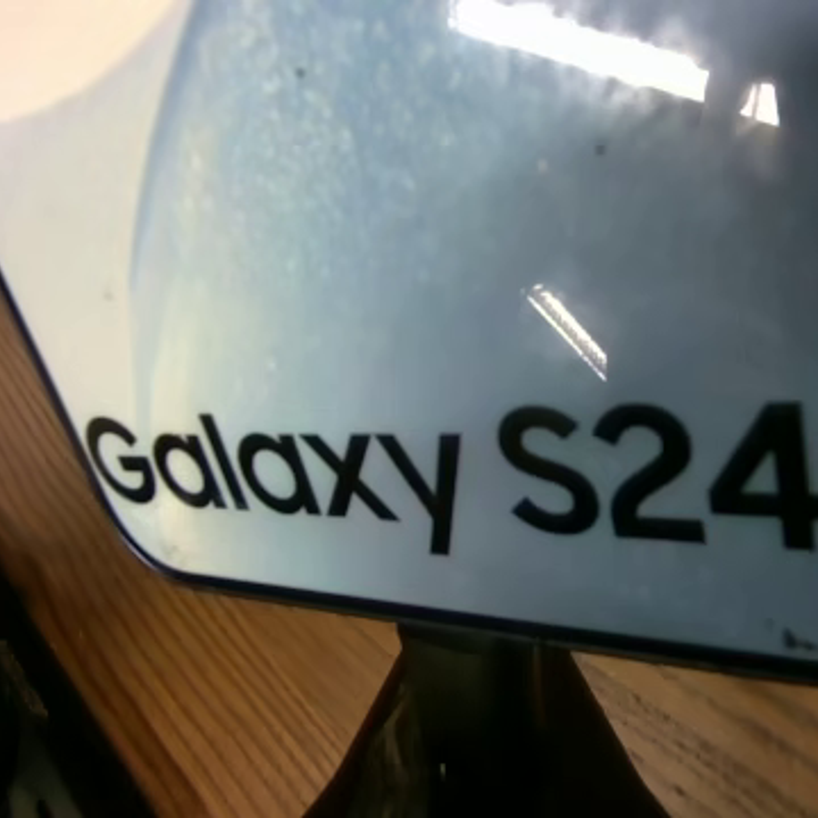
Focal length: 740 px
Operator: How much space is there between your fingertips and the phone near column 514, row 287? Answer in a sentence.
Robot: Measured from the fingertips, the phone near column 514, row 287 is 6.4 cm away.
